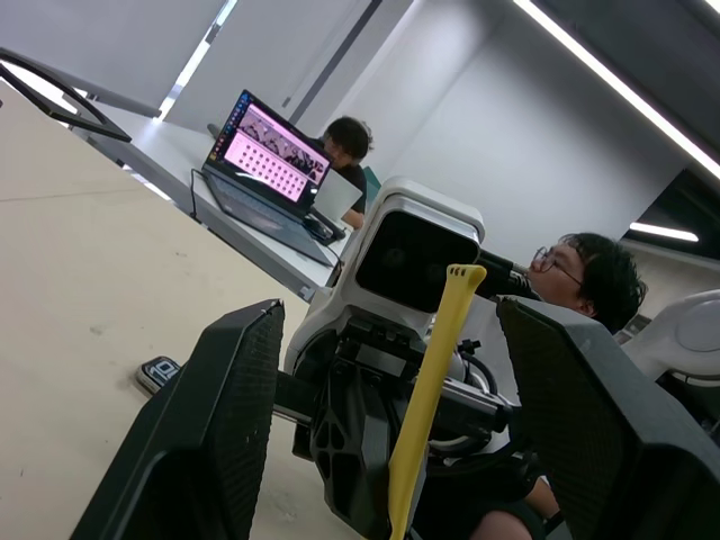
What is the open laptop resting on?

The open laptop is on a white table.

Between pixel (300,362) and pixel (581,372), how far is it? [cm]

13.0 cm

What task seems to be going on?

Handling a yellow utensil-like object with robot grippers

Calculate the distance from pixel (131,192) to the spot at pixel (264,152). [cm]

77.2 cm

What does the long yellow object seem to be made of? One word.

Plastic

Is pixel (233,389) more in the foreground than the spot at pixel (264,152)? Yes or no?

yes

